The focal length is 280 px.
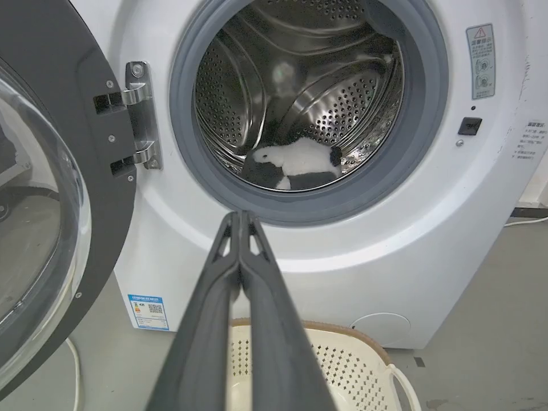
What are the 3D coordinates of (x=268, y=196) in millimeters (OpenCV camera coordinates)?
(-13, -15, 487)

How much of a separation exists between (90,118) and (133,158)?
7.7 cm

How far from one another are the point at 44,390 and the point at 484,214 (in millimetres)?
799

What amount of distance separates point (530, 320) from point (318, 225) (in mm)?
654

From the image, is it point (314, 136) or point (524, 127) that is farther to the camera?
point (314, 136)

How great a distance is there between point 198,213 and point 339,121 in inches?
18.60

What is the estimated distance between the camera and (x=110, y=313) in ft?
2.007

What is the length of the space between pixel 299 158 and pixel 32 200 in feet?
1.522

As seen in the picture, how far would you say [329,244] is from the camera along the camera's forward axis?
0.463 meters

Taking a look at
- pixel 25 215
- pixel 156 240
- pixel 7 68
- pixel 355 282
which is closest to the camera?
pixel 7 68

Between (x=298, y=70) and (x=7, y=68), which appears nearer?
(x=7, y=68)

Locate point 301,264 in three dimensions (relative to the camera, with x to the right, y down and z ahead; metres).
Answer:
(0.043, 0.097, 0.474)

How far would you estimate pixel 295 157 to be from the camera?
0.595m

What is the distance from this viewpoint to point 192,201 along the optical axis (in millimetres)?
418

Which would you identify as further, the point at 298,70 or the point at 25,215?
the point at 298,70

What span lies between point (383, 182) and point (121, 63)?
0.374 metres

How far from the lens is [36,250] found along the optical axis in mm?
262

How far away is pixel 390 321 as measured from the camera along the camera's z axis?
54.5cm

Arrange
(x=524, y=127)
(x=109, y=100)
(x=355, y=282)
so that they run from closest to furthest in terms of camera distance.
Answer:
(x=109, y=100), (x=524, y=127), (x=355, y=282)

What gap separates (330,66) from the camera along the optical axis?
2.216 ft

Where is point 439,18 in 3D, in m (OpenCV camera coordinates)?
(0.174, -0.197, 0.302)

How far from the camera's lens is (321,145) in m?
0.619

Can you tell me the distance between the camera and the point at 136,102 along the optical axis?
1.018ft
